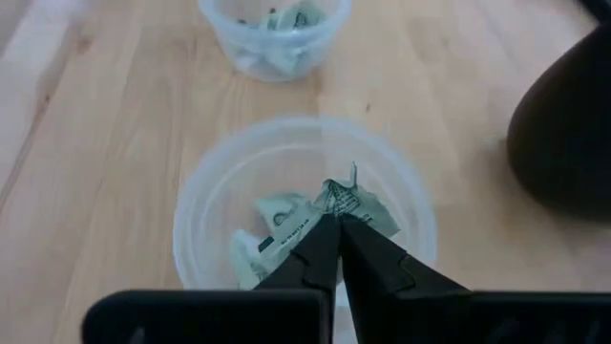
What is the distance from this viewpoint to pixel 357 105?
232 mm

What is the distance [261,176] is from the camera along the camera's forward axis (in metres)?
0.166

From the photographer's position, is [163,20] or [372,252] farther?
[163,20]

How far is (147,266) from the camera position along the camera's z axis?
16.1 centimetres

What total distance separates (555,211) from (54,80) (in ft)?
1.163

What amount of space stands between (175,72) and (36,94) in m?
0.093

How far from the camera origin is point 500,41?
29.0cm

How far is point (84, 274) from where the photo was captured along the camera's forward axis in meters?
0.157

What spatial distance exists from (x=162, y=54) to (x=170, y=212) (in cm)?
13.8

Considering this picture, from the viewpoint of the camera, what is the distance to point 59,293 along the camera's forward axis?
0.496ft

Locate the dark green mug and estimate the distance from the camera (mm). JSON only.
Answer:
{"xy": [564, 143], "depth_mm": 157}

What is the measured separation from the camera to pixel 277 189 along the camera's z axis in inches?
6.90

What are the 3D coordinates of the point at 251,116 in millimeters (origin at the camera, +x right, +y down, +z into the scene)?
(-40, -41, 218)

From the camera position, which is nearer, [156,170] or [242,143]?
[242,143]

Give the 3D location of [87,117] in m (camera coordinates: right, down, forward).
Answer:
(-0.149, -0.039, 0.206)

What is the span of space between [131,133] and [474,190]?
0.230 m

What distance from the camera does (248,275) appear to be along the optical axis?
0.387 ft

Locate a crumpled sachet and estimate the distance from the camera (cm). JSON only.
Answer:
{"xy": [352, 199], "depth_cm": 11.5}

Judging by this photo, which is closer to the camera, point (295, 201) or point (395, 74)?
point (295, 201)
